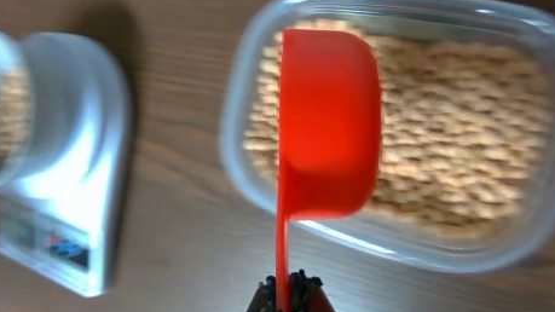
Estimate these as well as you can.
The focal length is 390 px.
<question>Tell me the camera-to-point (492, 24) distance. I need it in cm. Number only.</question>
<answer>16.9</answer>
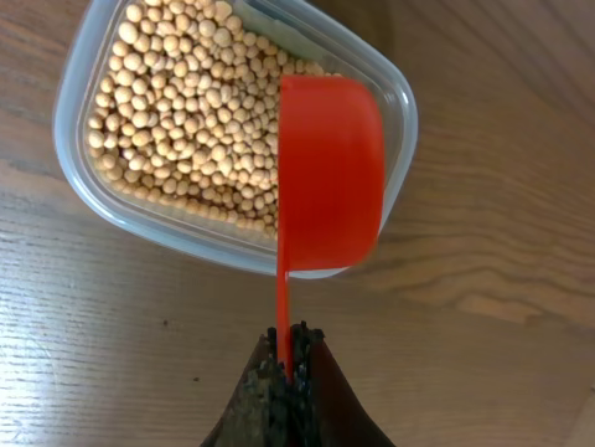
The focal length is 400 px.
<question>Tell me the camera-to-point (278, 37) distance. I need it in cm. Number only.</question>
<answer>18.6</answer>
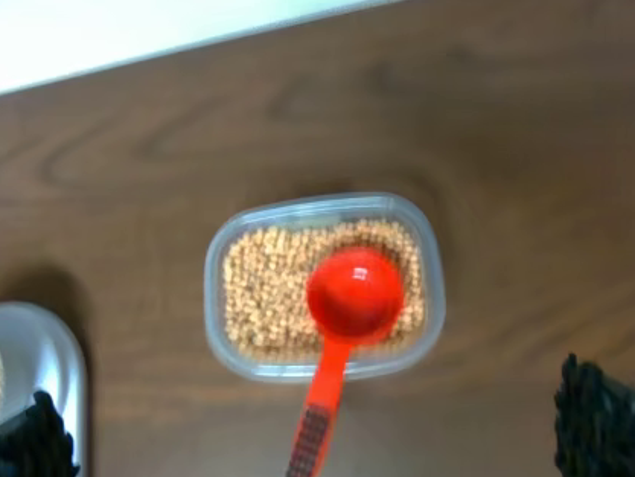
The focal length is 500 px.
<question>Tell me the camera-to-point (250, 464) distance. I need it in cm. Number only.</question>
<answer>37.3</answer>
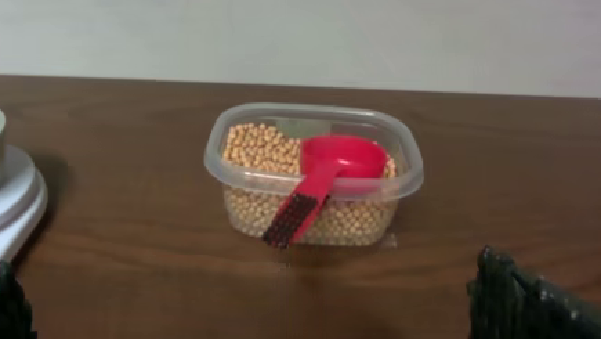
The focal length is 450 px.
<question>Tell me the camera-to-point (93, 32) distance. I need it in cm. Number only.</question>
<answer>55.8</answer>
